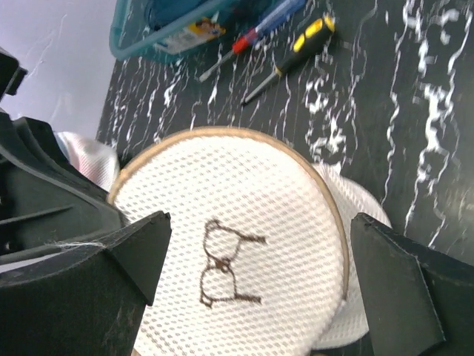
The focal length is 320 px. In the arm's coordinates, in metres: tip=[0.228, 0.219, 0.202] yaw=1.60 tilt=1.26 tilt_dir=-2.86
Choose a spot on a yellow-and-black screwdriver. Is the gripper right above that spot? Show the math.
Yellow-and-black screwdriver: pixel (310, 41)
Going straight down, the gripper lands at: (311, 231)
Gap right in the picture ≈ -0.054 m
Gap up in the picture ≈ 0.236 m
Picture right, in the arm's axes = (cos(yaw), sin(yaw)) = (cos(1.60), sin(1.60)) = (-0.029, 1.000)
Picture up, in the arm's axes = (-sin(yaw), cos(yaw)) = (-1.000, -0.029)
Move = gap right * picture right + gap up * picture up = -0.054 * (-0.029, 1.000) + 0.236 * (-1.000, -0.029) = (-0.234, -0.061) m
Target = tip + move = (0.228, 0.219) + (-0.234, -0.061) = (-0.006, 0.158) m
Length of the move = sqrt((-0.234)^2 + (-0.061)^2) = 0.242 m
Lined up (within 0.02 m)? 0.242 >= 0.02, so no
